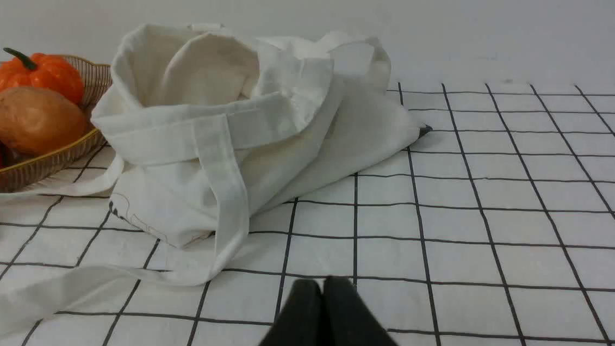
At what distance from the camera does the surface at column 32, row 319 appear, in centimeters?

30.6 cm

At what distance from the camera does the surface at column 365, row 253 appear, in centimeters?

35.0 cm

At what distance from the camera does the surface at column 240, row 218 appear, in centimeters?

33.6 cm

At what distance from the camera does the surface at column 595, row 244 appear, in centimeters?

35.3 cm

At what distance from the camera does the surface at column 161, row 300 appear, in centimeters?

32.0 cm

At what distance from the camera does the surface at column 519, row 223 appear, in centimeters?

37.3 cm

